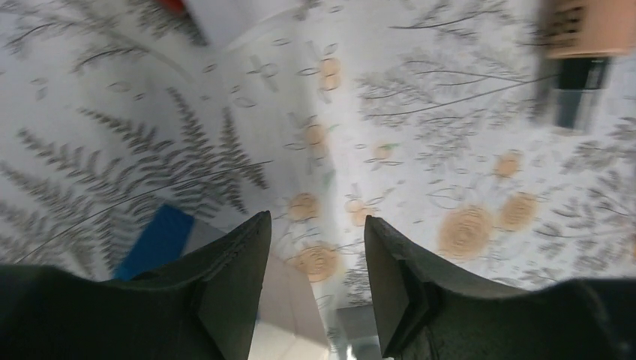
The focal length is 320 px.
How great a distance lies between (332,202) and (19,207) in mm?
164

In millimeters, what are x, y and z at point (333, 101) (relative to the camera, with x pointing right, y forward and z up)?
(8, 179, 45)

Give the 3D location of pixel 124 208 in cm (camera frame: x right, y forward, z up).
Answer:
(-10.6, 17.3, -1.4)

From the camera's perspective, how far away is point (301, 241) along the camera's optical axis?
7.87 inches

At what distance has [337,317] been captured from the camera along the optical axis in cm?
21.8

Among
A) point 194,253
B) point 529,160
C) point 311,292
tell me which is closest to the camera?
point 194,253

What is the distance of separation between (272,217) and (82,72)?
11.9 cm

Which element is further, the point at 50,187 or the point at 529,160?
the point at 529,160

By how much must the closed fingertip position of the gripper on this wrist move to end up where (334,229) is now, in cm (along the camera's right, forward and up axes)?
(1.2, 5.3, -1.0)

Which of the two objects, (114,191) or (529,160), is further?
(529,160)

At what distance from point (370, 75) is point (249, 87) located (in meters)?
0.067

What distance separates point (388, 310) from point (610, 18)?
7.29 inches

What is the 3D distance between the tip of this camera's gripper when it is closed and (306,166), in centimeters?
4.7

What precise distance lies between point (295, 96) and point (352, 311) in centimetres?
14.6

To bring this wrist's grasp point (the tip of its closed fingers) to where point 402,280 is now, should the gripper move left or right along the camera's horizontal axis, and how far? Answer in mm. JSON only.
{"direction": "right", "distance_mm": 24}

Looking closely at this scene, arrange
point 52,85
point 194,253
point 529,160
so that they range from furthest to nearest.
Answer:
point 529,160, point 52,85, point 194,253

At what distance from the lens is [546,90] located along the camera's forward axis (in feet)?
0.668

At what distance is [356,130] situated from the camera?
18.6 cm

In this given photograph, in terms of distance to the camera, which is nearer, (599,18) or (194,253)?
(194,253)

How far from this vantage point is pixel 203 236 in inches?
6.77

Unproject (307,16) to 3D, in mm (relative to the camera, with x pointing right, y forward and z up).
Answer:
(-6, 164, 85)

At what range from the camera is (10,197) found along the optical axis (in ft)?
0.526

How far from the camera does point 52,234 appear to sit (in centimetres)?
16.9

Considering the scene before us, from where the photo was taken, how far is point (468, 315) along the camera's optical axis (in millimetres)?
49

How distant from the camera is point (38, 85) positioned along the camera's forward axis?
0.489ft

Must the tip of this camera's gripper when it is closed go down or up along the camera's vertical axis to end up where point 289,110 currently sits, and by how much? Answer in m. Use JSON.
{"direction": "up", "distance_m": 0.058}

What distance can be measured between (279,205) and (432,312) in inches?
5.34
